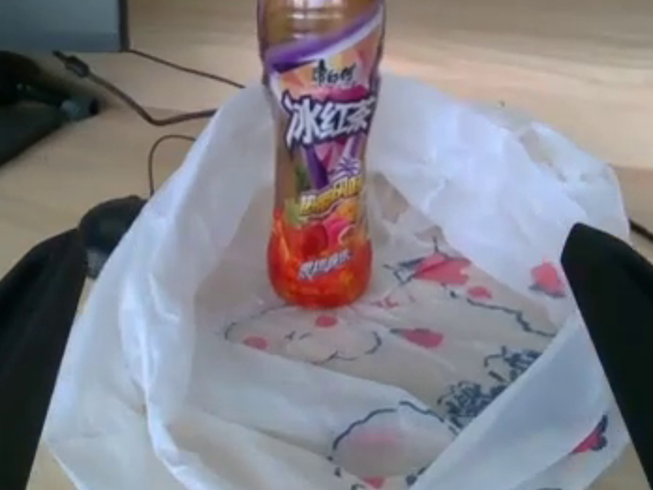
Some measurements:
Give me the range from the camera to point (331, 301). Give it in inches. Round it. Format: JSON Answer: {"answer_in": 14}
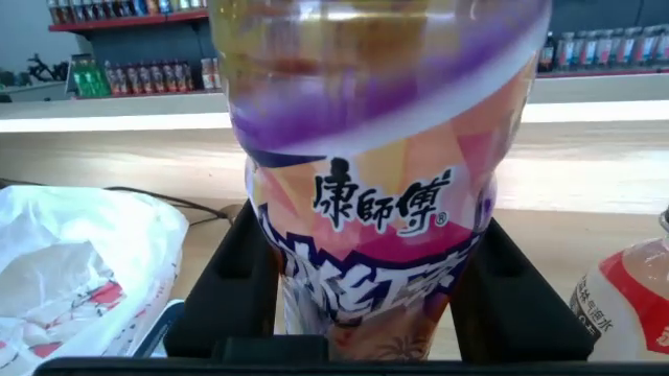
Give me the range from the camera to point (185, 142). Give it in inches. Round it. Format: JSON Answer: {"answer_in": 21}
